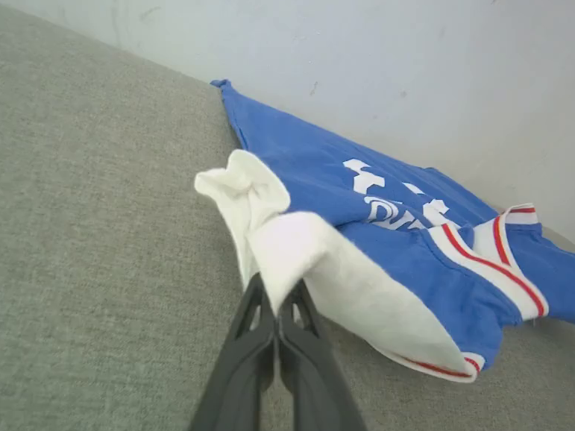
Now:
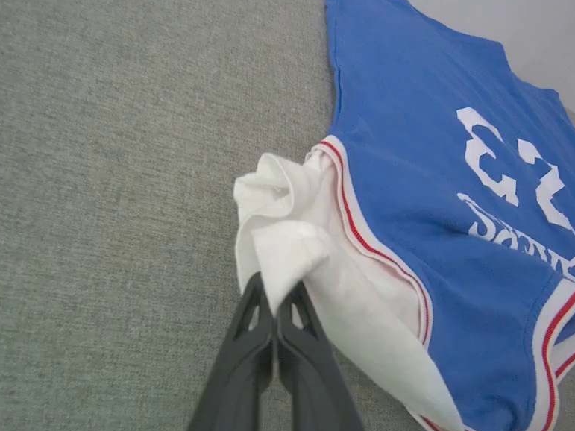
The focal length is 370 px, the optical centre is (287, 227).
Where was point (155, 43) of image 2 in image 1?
[60, 250]
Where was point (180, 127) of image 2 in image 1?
[79, 364]
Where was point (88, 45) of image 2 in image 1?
out of view
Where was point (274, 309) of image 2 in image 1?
on the gripper
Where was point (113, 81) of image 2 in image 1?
out of view
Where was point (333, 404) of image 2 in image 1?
on the gripper
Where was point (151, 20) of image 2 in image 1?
[59, 220]
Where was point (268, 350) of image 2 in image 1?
on the gripper
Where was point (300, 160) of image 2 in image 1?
hidden
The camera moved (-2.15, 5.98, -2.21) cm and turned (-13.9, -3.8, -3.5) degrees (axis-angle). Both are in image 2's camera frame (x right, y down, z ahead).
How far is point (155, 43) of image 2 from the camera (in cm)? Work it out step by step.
Match in image 1: (60, 250)
Lens distortion: small
Corrected for the turn = (60, 250) rotated by (13.9, 3.8, 3.5) degrees = (90, 147)
Parallax in y = 147 - 43 = 104 px
Pixels from centre = 147 - 227 = -80 px
Depth = (focal length * move down - pixels from centre * move ahead) / parallax = (370 * 5.98 - (-80) * (-2.21)) / 104 = (2212.6 - 176.8) / 104 = 2035.8 / 104 = 19.6 cm
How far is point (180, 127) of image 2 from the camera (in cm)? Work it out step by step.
Match in image 1: (79, 364)
Lens distortion: small
Corrected for the turn = (79, 364) rotated by (13.9, 3.8, 3.5) degrees = (115, 255)
Parallax in y = 255 - 127 = 128 px
Pixels from centre = 255 - 227 = 28 px
Depth = (focal length * move down - pixels from centre * move ahead) / parallax = (370 * 5.98 - 28 * (-2.21)) / 128 = (2212.6 - (-61.88)) / 128 = 2274.48 / 128 = 17.8 cm
